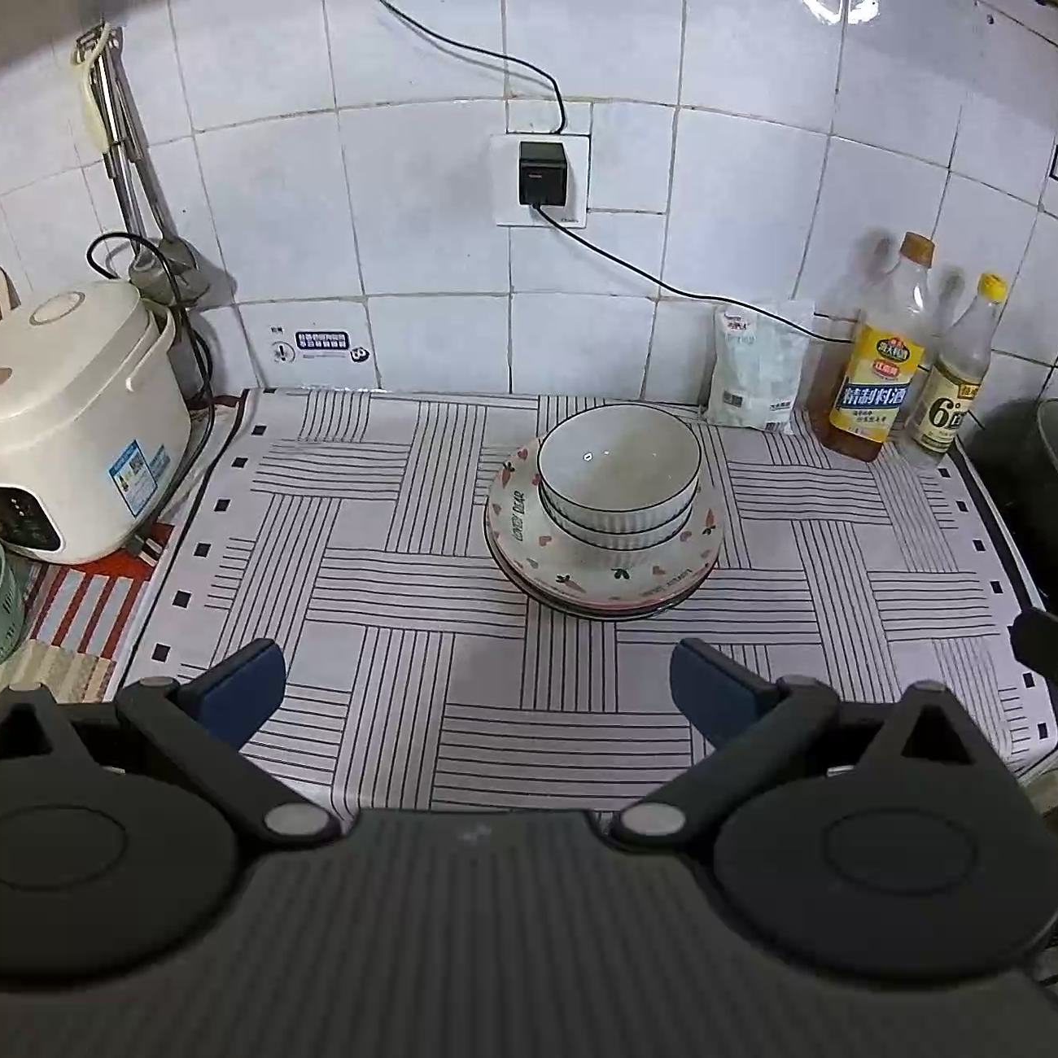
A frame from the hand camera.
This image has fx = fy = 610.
which of the plastic packet and the white bowl seen at column 619, row 468 does the camera see from farther away
Tell me briefly.
=> The plastic packet, I'd say.
To pick up the white bowl seen at column 619, row 468, how wide is it across? Tell me briefly.
=> About 11.8 cm, judging by the image.
Compute the norm of the vector from the white bowl seen at column 619, row 468 to the plastic packet seen at column 759, row 354. Tell me briefly.
=> That's roughly 25.1 cm.
